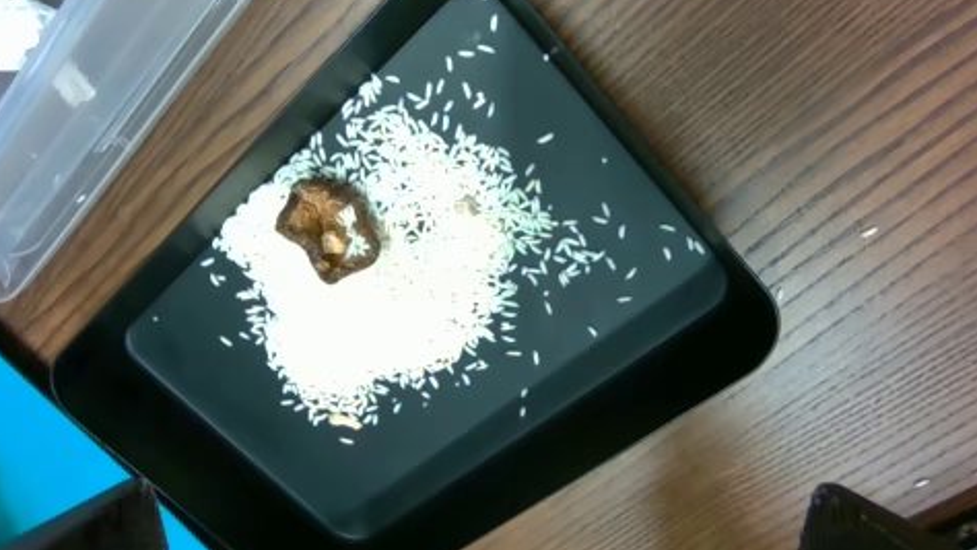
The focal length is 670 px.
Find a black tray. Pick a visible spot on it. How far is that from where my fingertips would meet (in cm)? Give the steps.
Where the fingertips would meet: pixel (477, 519), depth ≈ 9.5 cm
Black tray: pixel (446, 505), depth ≈ 33.7 cm
Ahead = object depth − fingertip depth = 33.7 − 9.5 = 24.2 cm
Right of the fingertips ≈ -1.6 cm
Down from the fingertips ≈ 8.2 cm
Distance = √(ahead² + right² + down²) = √(24.2² + (-1.6)² + 8.2²) = 25.6 cm
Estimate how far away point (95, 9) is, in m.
0.169
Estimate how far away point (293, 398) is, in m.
0.331
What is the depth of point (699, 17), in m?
0.243
